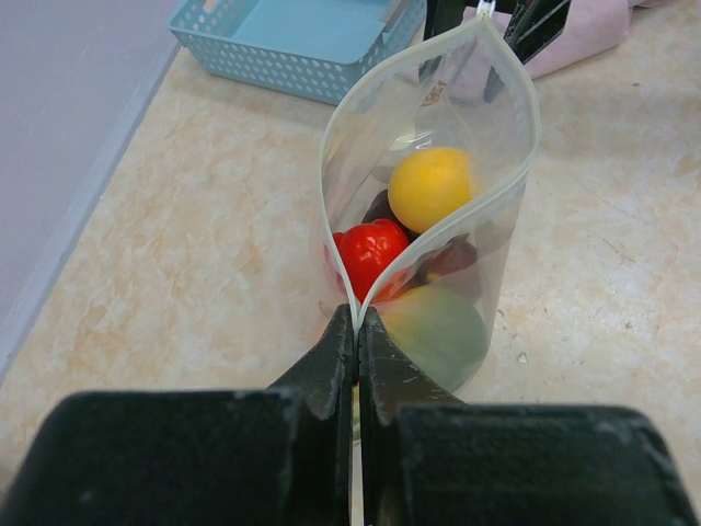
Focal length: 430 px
Question: How far past the fingertips, in the pointing direction, is the light blue basket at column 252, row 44?
Answer: Approximately 417 mm.

Question: hmm, the light blue basket... left of my hand or right?
Answer: Confirmed: left.

Question: Tell me how much farther the gripper must advance to line up with the yellow fruit at column 429, row 183.
Answer: Looks like 121 mm.

Question: Should you shift left or right to be lined up with the yellow fruit at column 429, row 183?
Answer: The answer is right.

